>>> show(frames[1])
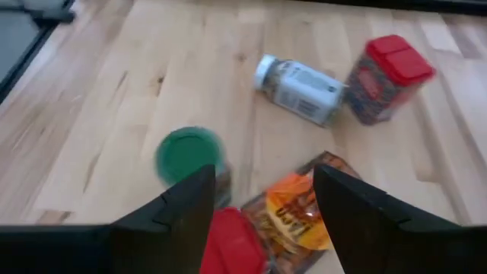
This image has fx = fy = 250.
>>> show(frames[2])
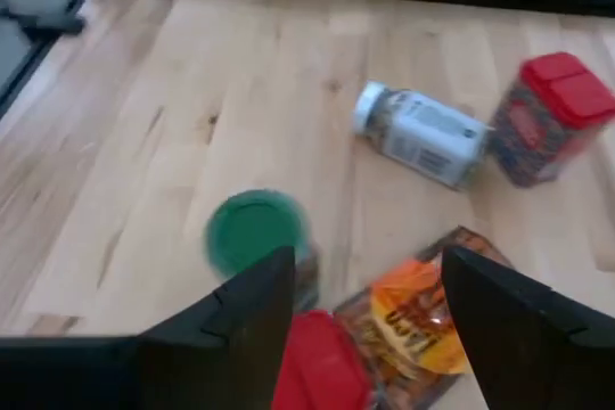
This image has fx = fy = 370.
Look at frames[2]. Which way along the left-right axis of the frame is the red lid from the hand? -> right
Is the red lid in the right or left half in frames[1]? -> right
